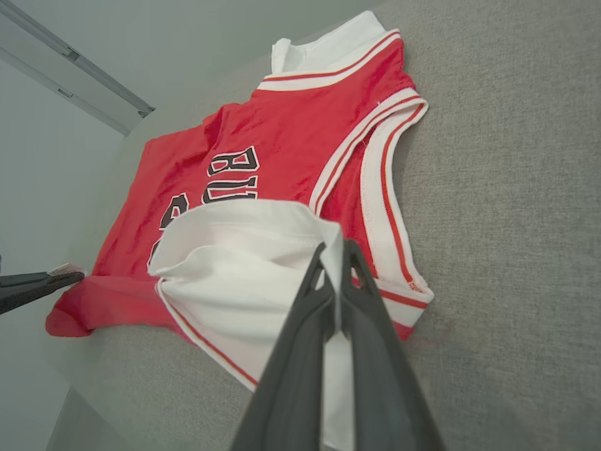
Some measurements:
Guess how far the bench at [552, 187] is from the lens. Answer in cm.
13.7
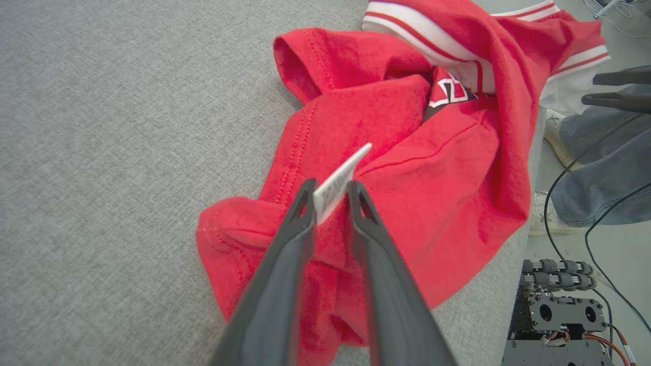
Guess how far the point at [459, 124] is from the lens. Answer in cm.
14.0
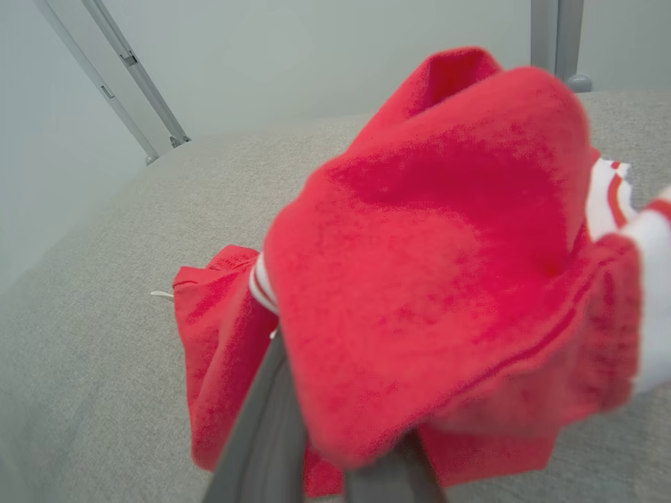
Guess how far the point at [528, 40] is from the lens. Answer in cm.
53.0
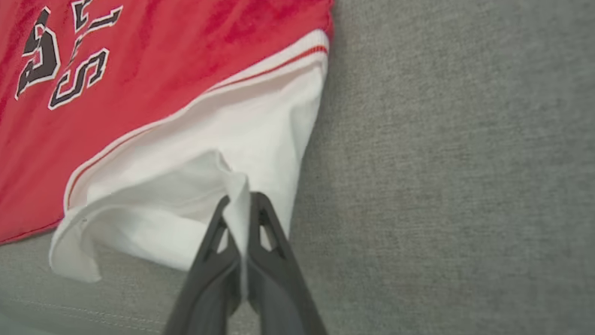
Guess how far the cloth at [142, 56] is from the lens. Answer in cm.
20.3
